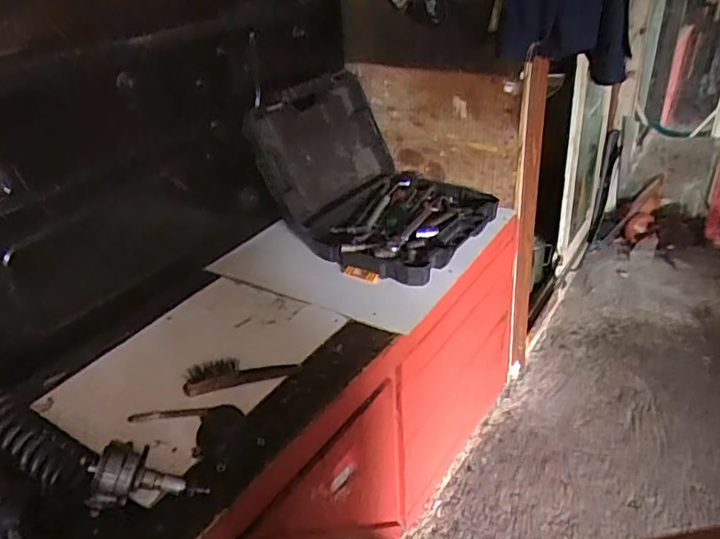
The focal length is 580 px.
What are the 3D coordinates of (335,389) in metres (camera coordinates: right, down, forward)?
(-0.044, 0.218, 1.044)

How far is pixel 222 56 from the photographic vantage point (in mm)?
1204

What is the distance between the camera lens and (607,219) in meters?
2.598

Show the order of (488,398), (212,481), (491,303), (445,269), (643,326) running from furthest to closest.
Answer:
1. (643,326)
2. (488,398)
3. (491,303)
4. (445,269)
5. (212,481)

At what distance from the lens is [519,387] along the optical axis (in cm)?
185.5

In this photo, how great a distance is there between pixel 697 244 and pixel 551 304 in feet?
2.353

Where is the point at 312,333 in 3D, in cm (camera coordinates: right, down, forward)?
(-9.6, 13.0, 117.6)

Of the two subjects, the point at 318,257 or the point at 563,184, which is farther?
the point at 563,184

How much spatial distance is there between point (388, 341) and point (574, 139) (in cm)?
142.8

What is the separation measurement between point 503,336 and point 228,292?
890 mm

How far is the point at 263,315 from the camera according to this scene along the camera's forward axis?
4.011 feet

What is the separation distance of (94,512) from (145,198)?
0.778 meters

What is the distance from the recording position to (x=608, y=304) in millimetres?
2231

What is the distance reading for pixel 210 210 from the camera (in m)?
1.424

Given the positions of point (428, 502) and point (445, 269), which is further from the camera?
point (428, 502)

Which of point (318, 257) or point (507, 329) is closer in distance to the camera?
point (318, 257)

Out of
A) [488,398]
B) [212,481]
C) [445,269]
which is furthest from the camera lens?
[488,398]

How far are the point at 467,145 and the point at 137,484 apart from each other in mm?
1130

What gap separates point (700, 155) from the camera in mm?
2342

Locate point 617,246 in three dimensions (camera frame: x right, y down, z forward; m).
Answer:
(1.111, -0.101, 2.489)

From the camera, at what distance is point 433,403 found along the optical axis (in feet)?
5.180

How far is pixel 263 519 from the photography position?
920 millimetres

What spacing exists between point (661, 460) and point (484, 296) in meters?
0.702
